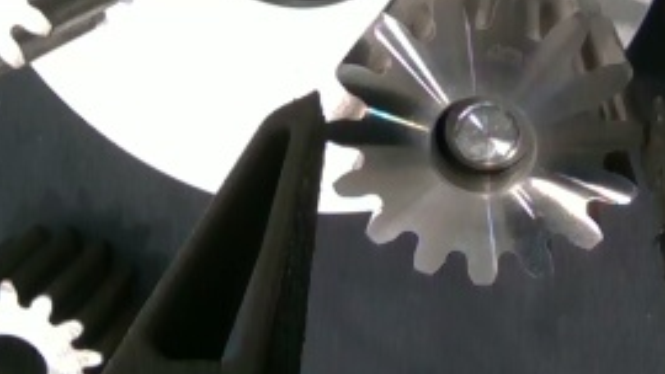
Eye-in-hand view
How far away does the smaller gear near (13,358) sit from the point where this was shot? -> About 188 mm
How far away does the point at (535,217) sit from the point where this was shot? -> About 120 mm
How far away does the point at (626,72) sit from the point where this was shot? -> About 110 mm
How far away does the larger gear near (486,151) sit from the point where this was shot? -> About 121 mm
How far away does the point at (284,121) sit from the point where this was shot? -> About 110 mm
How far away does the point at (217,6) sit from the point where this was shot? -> About 152 mm
